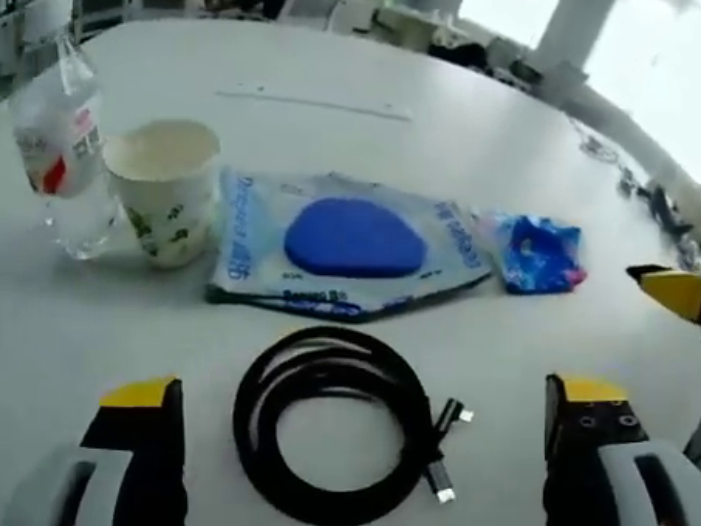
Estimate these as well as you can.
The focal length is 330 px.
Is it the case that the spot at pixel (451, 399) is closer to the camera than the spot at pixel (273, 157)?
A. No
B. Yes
B.

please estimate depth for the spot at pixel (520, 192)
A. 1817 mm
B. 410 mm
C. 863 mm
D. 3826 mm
B.

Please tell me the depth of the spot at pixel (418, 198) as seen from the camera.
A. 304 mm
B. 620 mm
A.

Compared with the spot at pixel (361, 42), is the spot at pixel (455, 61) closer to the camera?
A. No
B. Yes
A.

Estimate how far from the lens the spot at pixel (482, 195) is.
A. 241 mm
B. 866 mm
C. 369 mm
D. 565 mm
C.

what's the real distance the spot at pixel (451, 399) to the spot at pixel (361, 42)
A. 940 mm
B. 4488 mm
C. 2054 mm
A.

